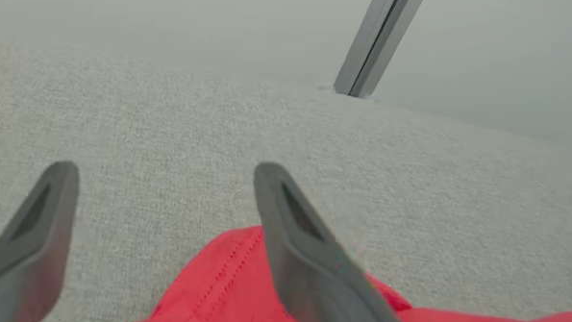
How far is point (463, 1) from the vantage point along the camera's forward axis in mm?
689

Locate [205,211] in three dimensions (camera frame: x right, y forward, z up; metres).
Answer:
(-0.039, 0.229, -0.025)

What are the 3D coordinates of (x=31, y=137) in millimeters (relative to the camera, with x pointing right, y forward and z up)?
(-134, 229, 12)

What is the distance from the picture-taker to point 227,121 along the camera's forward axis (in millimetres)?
308

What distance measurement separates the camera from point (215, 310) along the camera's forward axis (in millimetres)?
171

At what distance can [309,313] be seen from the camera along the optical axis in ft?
0.26

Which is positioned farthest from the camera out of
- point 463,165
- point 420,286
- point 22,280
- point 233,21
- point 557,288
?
point 233,21

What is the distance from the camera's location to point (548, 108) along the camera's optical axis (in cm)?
81.0

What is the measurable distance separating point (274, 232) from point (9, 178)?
16.8 cm

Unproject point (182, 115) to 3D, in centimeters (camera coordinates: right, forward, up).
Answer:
(-6.6, 29.7, 2.9)

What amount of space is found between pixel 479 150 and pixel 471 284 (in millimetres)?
172

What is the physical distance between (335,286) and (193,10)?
61.7 cm

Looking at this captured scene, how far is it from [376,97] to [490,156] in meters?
0.38

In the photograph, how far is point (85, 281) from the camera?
6.89 inches

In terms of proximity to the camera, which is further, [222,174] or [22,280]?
[222,174]

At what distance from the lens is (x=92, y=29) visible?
0.63m

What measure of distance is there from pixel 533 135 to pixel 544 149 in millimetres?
417

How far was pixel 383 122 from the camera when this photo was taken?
39.5 centimetres

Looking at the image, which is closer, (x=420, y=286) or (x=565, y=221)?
(x=420, y=286)

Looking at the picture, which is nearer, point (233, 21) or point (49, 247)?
point (49, 247)

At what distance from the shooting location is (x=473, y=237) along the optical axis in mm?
288

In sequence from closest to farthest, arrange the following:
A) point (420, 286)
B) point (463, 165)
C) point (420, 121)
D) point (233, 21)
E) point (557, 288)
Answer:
1. point (420, 286)
2. point (557, 288)
3. point (463, 165)
4. point (420, 121)
5. point (233, 21)

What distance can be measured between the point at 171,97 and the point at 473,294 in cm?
20.9
